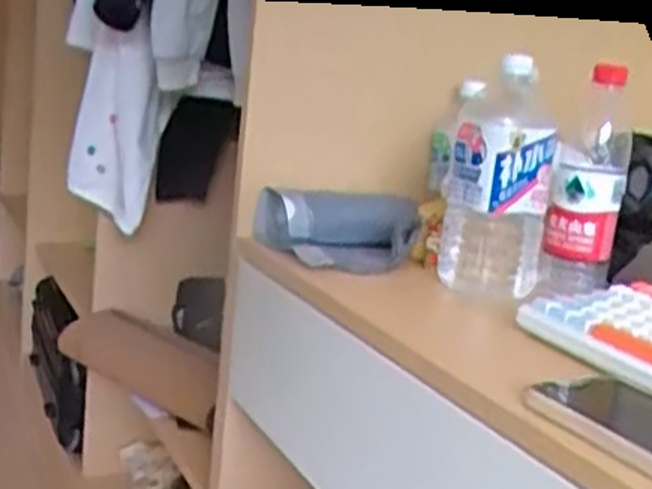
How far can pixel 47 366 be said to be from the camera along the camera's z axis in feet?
7.73

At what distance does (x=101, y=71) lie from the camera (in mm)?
1584

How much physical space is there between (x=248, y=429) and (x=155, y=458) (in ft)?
2.71

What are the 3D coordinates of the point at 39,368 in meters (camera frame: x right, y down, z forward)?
(-0.772, 0.334, 2.379)

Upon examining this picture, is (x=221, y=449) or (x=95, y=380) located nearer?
(x=221, y=449)

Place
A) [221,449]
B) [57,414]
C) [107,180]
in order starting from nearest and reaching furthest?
[221,449]
[107,180]
[57,414]

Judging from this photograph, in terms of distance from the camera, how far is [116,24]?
1.50 meters

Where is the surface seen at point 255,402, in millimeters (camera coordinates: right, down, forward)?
(-83, 185, 1045)

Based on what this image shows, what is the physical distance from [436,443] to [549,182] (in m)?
0.45

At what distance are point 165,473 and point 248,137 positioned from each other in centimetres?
92.3

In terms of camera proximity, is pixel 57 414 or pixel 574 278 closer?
pixel 574 278

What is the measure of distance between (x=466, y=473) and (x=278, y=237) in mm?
459

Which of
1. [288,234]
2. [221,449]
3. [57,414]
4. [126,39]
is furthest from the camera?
[57,414]

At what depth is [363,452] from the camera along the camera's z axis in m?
1.15

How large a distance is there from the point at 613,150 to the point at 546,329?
272 millimetres

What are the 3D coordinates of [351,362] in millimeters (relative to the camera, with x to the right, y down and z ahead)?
(30, 138, 1053)

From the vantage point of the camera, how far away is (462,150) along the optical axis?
2.830 feet

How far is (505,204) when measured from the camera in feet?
2.73

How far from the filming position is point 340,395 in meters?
1.09

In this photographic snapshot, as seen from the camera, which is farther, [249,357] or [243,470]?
[243,470]

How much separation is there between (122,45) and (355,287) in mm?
871

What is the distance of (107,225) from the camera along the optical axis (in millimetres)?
1662

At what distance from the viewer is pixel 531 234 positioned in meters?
0.87
